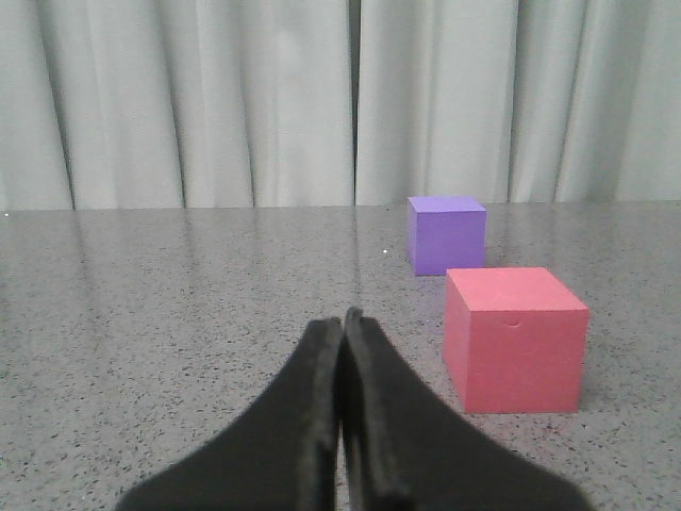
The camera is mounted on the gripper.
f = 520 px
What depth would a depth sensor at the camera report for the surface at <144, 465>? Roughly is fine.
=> 10 inches
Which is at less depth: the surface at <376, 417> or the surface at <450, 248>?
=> the surface at <376, 417>
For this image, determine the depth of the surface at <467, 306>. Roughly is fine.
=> 11 inches
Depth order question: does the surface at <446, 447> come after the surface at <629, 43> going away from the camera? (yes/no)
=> no
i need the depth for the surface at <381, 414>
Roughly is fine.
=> 3 inches
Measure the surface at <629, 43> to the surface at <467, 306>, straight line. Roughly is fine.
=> 23 inches
